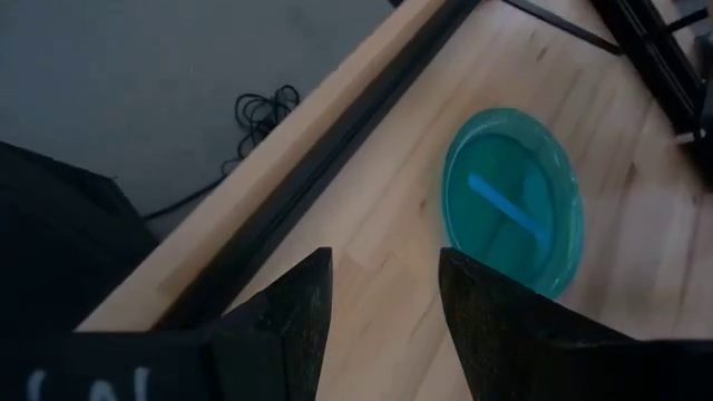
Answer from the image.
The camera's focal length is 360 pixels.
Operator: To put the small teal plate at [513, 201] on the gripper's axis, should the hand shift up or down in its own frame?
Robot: down
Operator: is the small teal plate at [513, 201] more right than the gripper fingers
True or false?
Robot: true
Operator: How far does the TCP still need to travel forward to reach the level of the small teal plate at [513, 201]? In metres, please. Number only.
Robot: 0.178
